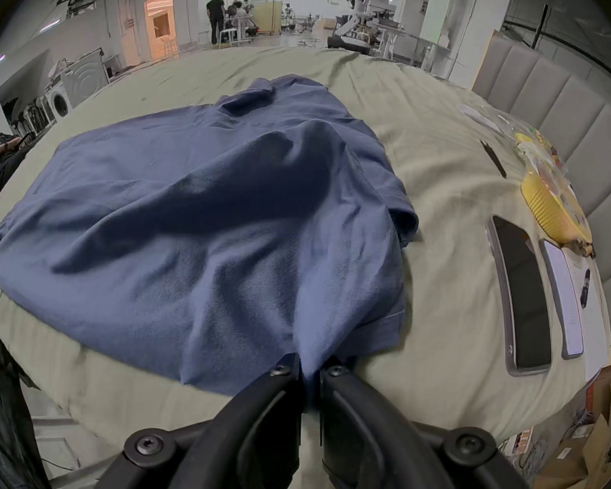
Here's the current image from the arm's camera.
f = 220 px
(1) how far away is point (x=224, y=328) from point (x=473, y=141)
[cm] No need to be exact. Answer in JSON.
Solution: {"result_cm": 46}
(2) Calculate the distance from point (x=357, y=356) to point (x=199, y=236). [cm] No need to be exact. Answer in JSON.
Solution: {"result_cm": 13}
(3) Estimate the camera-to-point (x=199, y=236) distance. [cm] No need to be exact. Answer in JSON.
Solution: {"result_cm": 15}
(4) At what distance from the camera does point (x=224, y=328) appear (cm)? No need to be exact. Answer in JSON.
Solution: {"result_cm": 12}
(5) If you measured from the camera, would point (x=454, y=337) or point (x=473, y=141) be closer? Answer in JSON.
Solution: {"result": "point (x=454, y=337)"}
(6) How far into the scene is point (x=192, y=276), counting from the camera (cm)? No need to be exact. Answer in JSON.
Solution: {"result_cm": 13}
